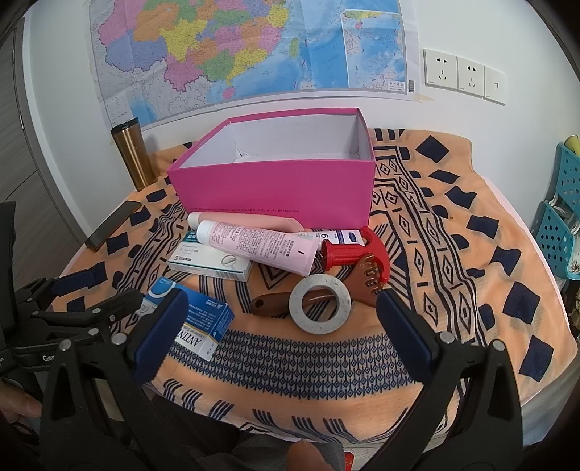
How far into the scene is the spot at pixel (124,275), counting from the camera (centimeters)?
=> Approximately 28.6 cm
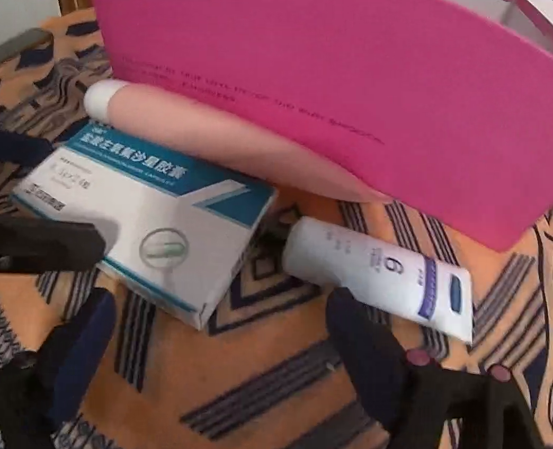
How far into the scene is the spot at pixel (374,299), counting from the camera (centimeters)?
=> Approximately 12.0 cm
